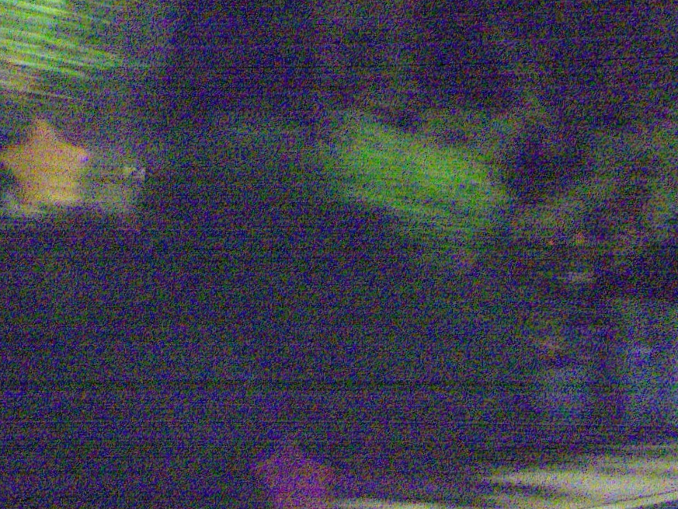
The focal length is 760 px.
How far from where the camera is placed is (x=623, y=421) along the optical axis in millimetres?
10324

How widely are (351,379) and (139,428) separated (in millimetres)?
2224

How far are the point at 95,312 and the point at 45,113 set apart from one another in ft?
4.86

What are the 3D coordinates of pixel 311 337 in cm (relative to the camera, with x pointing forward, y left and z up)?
(700, 27, -73)

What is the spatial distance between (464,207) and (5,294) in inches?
185

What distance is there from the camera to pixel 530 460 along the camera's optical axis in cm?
753

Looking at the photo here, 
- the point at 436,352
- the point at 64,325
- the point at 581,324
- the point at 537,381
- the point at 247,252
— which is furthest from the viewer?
the point at 581,324

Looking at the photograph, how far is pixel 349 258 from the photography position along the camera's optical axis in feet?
24.1

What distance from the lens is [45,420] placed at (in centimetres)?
537

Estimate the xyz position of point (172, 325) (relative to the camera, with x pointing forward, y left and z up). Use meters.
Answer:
(6.09, 1.35, -0.56)

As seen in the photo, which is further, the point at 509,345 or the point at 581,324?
the point at 581,324

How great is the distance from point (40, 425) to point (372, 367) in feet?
10.8

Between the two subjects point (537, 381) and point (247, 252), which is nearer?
point (247, 252)

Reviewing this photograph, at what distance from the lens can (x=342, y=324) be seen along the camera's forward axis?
7.27 m

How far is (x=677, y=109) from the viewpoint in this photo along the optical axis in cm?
924

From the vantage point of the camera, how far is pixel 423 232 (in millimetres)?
7819

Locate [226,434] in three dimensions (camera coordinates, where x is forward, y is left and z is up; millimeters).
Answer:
(6481, 969, -1488)

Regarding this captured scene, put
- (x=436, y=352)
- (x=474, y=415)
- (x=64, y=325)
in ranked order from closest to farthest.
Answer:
1. (x=64, y=325)
2. (x=436, y=352)
3. (x=474, y=415)

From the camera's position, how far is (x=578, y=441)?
28.2 feet

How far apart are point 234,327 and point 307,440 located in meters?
1.31

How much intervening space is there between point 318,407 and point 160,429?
1.63 m

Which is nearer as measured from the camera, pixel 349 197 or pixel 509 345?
pixel 349 197

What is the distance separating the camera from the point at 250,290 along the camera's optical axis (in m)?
6.56
